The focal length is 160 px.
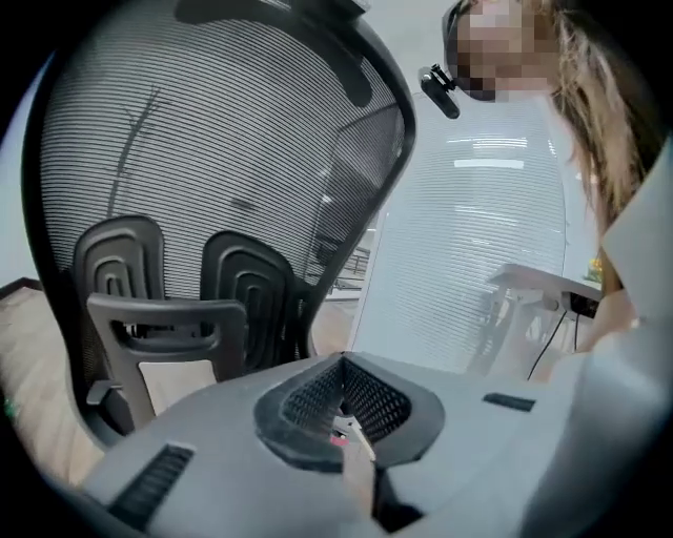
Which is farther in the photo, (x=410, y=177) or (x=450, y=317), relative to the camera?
(x=410, y=177)

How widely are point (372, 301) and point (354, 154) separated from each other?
1.06 metres

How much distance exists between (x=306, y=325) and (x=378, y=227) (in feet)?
3.43

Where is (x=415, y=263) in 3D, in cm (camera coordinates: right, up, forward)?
(49.0, 4.1, 93.3)

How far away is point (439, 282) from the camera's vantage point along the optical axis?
82.5 cm

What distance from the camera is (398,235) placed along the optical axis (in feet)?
3.39

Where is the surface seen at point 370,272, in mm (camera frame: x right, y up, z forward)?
(248, -22, 1173)

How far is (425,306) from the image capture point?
34.43 inches

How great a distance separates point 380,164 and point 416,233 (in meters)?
0.86

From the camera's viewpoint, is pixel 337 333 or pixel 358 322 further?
pixel 337 333

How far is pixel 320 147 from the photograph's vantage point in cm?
16.0

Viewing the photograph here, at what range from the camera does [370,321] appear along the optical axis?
1.14m

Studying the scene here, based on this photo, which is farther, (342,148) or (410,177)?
(410,177)

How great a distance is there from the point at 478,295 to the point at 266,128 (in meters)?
1.01

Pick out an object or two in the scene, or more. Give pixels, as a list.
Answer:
- chair (209, 138)

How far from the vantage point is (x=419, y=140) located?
3.008 feet

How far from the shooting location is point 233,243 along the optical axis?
163 millimetres

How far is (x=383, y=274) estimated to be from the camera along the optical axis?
43.09 inches
